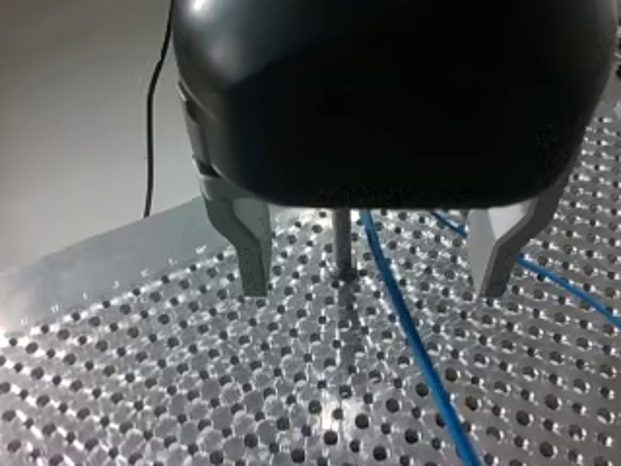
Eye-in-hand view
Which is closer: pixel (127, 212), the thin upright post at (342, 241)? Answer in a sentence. Of the thin upright post at (342, 241) and pixel (127, 212), the one nearer the lens is the thin upright post at (342, 241).
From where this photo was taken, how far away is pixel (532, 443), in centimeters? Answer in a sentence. In this image, the depth of pixel (532, 443) is roughly 31.4 cm.
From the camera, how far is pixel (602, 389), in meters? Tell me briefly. Measured from the camera, pixel (602, 389) is 0.331 m away.
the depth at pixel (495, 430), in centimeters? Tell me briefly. The camera sees pixel (495, 430) at a depth of 32.1 cm.
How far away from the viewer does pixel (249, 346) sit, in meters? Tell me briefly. Looking through the camera, pixel (249, 346) is about 0.366 m away.
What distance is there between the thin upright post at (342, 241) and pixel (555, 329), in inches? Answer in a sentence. Measured point to point, the thin upright post at (342, 241) and pixel (555, 329) are 5.6 in apart.
